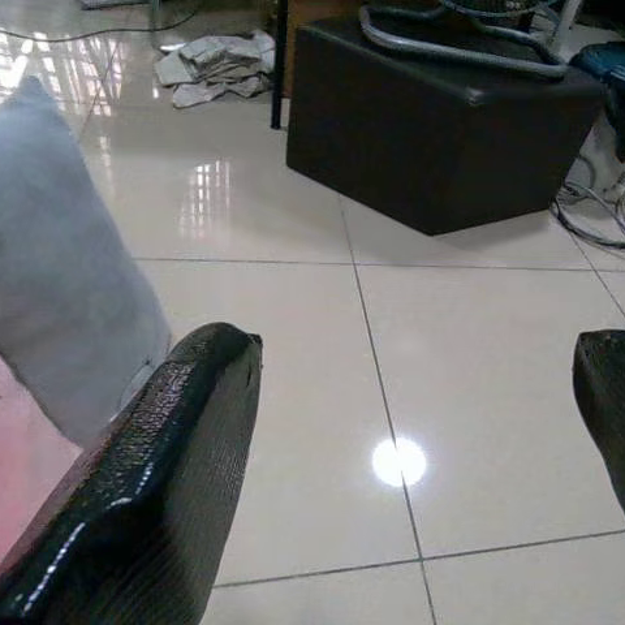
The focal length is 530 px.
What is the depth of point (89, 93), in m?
1.22
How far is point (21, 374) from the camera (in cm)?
48.1
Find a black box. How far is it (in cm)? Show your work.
Location: (440, 124)
Opposite edges: (413, 228), (451, 60)
Span in pixels = sqrt((451 - 413)**2 + (228 - 60)**2) = 172 px
Physical span ~ 31.5 cm
Distance from the camera = focal length * physical span / span in pixels = 530 * 31.5 / 172 = 97.1 cm
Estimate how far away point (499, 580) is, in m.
0.65
